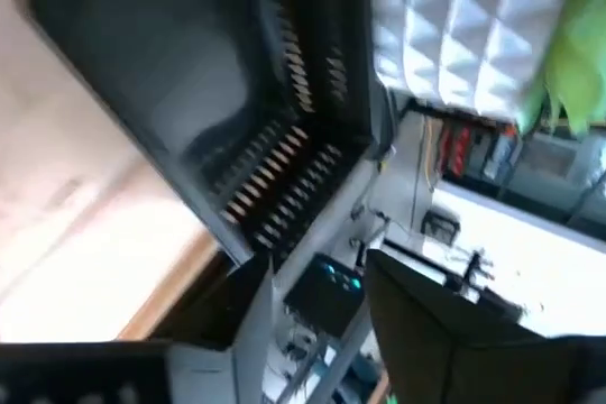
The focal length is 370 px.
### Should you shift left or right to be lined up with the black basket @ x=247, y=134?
Going by the photo, left.

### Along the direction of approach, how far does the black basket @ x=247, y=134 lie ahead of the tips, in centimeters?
It's 11.1 cm.

